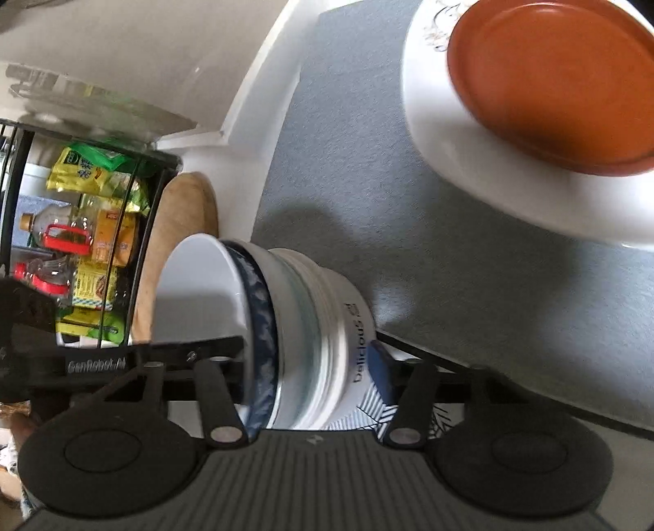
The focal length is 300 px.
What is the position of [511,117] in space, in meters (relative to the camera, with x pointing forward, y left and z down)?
(0.120, -0.102, -0.082)

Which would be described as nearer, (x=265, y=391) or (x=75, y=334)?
(x=265, y=391)

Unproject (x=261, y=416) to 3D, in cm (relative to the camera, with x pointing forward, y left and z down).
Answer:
(11.8, 2.4, 6.1)

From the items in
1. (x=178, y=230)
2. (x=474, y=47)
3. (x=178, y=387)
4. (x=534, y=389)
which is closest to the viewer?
(x=178, y=387)

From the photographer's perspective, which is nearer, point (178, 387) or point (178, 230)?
point (178, 387)

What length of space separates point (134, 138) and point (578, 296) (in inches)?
23.80

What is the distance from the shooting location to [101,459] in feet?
0.128

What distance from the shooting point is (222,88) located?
0.244 meters

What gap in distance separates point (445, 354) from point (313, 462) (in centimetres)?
12.2

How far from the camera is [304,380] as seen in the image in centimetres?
12.6

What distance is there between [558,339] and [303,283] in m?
0.129

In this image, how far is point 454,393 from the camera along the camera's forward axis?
7.6 centimetres

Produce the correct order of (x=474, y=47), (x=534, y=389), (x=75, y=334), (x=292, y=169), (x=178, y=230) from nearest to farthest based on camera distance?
(x=534, y=389) → (x=474, y=47) → (x=292, y=169) → (x=178, y=230) → (x=75, y=334)

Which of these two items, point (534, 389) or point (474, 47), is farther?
point (474, 47)

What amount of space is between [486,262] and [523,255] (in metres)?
0.021

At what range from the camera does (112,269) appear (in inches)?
19.12

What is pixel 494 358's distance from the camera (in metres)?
0.130

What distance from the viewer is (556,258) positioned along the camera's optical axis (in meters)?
0.115

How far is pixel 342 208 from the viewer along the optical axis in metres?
0.212

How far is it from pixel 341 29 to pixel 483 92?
18.4 centimetres

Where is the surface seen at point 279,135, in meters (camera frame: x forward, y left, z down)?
(0.274, 0.037, -0.134)

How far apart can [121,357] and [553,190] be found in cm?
22.4

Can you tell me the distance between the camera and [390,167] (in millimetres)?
188
